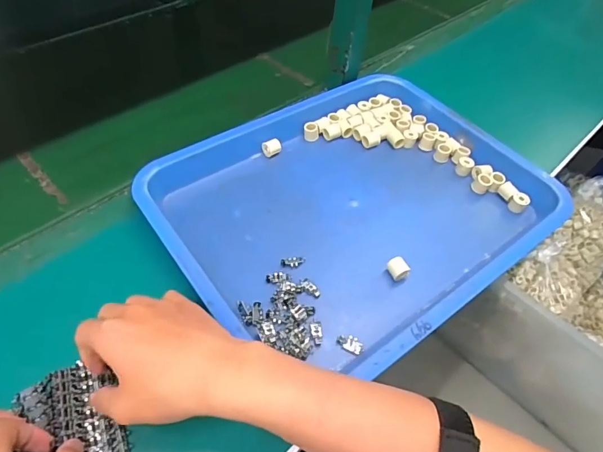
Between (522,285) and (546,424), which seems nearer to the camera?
(522,285)

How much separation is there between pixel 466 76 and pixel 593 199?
456mm

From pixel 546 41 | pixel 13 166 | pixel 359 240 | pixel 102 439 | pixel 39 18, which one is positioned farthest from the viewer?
pixel 39 18

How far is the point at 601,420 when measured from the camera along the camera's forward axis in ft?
2.842

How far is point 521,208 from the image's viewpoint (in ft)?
1.728

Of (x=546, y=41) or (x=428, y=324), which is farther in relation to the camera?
(x=546, y=41)

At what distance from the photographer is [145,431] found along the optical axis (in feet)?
1.151

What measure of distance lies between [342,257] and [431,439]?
0.239m

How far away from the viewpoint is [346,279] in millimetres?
449

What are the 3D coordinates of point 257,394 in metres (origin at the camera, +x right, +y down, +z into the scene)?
(-0.027, 0.105, 0.261)

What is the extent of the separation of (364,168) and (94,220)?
13.50 inches

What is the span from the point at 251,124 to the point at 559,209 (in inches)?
15.63

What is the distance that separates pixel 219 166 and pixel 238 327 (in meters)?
0.238

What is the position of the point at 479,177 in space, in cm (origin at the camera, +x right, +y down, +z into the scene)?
(23.1, -6.3, 54.3)

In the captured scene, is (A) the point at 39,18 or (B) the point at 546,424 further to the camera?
(A) the point at 39,18

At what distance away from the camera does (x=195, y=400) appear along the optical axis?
0.269m

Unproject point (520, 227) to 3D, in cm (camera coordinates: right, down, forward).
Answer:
(26.6, 0.2, 50.9)

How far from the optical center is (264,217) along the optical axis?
498 mm

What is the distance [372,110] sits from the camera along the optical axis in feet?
2.029

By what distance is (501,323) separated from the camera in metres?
0.998

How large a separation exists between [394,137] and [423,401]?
394 millimetres

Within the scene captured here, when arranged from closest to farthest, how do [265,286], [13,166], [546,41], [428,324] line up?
[428,324]
[265,286]
[13,166]
[546,41]

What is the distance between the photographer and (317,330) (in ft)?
1.342
